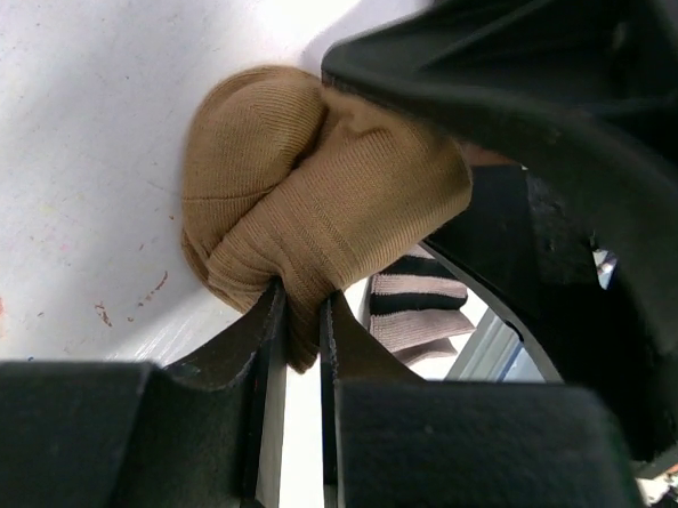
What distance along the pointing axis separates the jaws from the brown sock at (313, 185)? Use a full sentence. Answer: In the gripper's forward direction, the gap from the tips to the brown sock at (313, 185) measures 1.1 cm.
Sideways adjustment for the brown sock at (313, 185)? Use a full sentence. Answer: The lateral offset of the brown sock at (313, 185) from the gripper fingertips is 0.2 cm to the right.
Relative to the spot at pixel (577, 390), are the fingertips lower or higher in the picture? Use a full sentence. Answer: In the picture, the fingertips appear higher than the spot at pixel (577, 390).
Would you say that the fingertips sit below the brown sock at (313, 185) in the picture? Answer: Yes.
